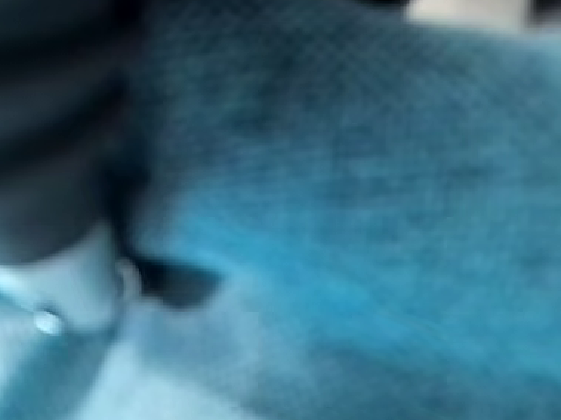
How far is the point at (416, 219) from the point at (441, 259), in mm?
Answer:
7 mm
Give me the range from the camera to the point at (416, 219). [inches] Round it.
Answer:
3 in
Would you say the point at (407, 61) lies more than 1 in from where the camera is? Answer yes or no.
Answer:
yes
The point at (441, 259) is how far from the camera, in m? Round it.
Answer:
0.07 m
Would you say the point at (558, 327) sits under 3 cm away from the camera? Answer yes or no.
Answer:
no
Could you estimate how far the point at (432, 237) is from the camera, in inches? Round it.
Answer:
3 in
